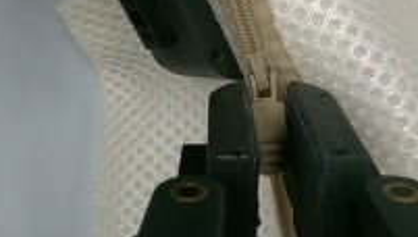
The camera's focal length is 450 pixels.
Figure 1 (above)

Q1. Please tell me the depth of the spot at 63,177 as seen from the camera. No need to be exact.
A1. 0.16 metres

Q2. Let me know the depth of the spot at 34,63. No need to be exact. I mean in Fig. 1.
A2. 0.16 metres

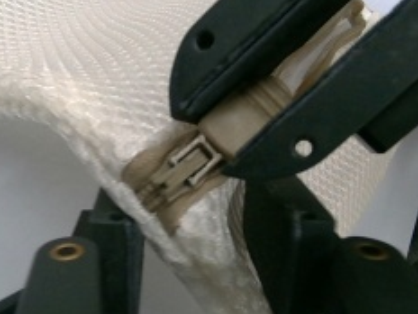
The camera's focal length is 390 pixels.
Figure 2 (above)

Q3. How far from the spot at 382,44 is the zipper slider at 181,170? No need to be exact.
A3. 0.04 metres

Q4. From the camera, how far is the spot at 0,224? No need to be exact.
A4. 0.11 metres

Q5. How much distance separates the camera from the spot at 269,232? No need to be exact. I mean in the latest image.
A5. 0.07 metres

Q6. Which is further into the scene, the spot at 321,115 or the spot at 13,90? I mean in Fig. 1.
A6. the spot at 13,90

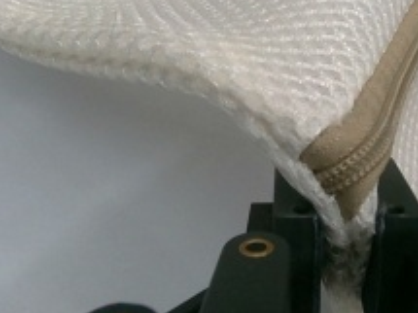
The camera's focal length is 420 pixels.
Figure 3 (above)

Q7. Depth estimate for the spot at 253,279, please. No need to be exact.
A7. 0.06 metres

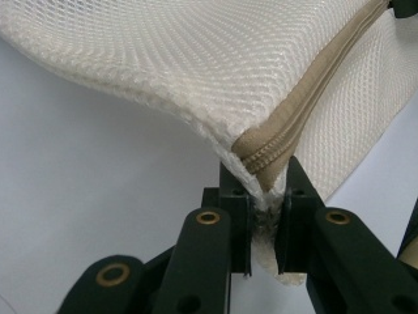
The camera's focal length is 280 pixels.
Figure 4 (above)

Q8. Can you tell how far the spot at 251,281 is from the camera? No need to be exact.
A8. 0.12 metres

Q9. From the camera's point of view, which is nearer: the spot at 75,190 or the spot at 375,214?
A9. the spot at 75,190

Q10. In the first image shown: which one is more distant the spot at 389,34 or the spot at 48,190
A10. the spot at 48,190

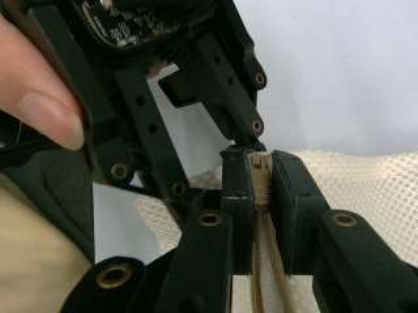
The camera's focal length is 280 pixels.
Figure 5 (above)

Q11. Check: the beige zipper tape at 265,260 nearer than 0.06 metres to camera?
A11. no

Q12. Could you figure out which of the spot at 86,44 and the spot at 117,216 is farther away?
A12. the spot at 117,216

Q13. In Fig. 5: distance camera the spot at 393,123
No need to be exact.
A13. 0.18 metres

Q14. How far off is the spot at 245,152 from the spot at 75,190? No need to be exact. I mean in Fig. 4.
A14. 0.08 metres

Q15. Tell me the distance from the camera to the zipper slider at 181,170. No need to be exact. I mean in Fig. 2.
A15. 0.07 metres

